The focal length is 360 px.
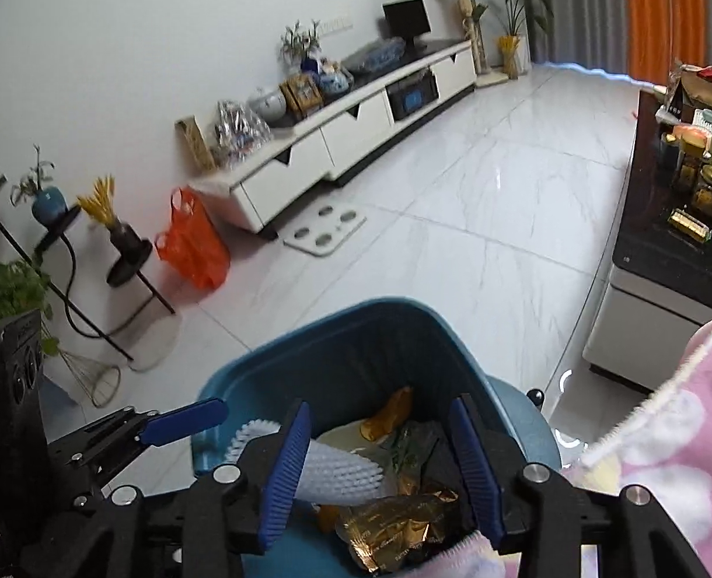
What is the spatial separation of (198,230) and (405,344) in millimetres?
1326

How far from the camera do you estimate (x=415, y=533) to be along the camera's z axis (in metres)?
0.250

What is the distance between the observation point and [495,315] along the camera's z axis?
99.6cm

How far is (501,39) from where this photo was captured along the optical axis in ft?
7.449

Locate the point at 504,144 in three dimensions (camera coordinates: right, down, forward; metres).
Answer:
(0.759, -0.771, 1.658)

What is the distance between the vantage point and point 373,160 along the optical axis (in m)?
1.832

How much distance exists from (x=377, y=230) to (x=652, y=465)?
4.430 ft

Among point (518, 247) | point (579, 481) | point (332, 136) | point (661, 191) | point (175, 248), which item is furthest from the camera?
point (332, 136)

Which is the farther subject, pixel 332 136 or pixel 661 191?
pixel 332 136

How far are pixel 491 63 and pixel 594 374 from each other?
281.4 cm

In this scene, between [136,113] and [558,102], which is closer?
[136,113]

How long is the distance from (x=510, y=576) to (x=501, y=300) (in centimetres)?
101.7

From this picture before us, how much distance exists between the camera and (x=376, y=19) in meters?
1.896

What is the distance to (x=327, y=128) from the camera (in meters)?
1.530

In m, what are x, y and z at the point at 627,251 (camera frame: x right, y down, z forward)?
(0.500, -0.082, 0.524)

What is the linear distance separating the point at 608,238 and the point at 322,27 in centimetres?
183.6

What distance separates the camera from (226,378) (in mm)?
244

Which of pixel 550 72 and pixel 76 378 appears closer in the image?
pixel 76 378

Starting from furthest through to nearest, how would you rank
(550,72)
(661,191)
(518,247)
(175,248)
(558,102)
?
(550,72)
(558,102)
(175,248)
(518,247)
(661,191)

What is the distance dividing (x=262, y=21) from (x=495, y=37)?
79.32 inches

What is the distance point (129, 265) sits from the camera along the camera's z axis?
47.29 inches

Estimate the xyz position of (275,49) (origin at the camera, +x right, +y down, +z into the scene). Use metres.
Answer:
(-0.435, -1.260, 1.540)

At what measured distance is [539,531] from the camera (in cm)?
5.1
